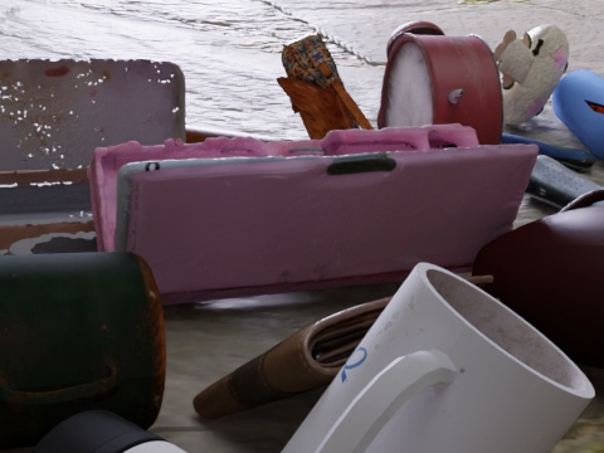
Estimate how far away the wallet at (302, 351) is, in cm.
53.6
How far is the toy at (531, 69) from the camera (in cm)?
92.7
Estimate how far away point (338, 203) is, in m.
0.574
